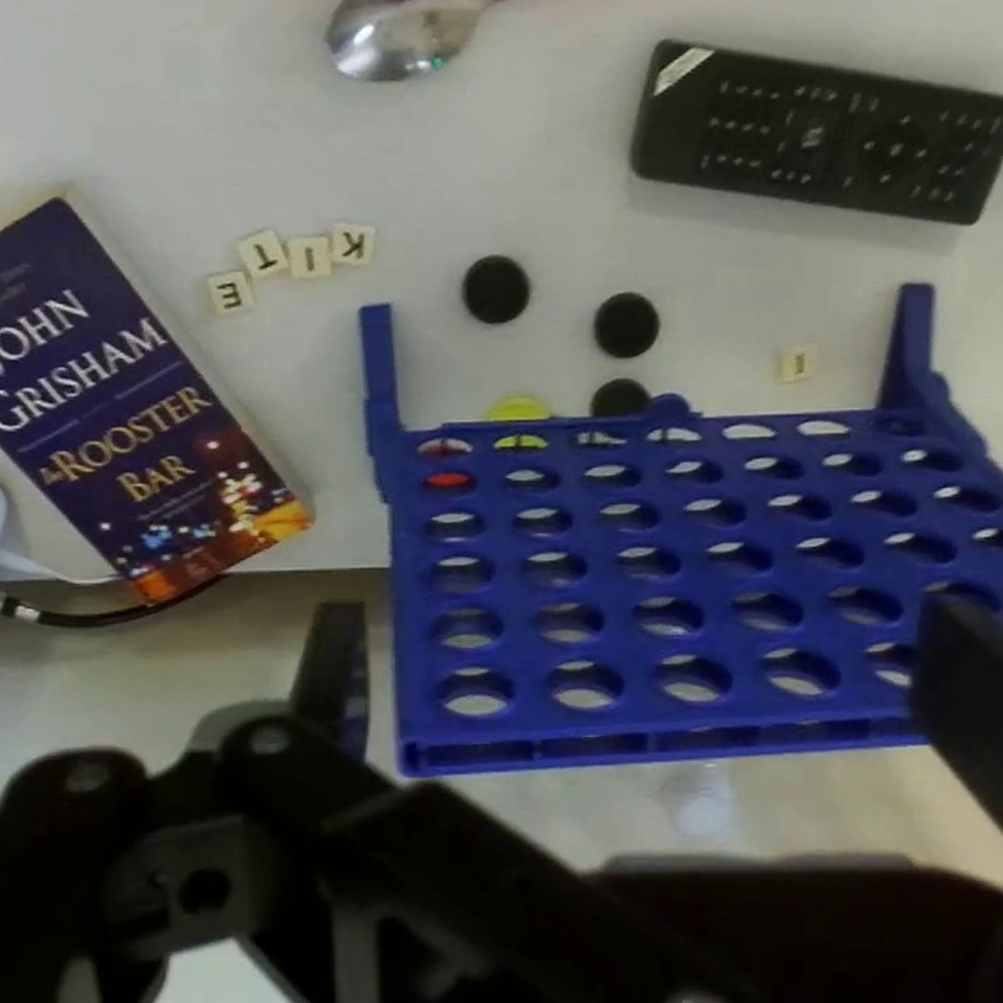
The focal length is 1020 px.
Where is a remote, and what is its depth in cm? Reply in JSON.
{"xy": [825, 134], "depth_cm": 43.9}
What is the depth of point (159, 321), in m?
0.456
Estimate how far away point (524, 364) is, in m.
0.510
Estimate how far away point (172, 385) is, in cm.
47.3
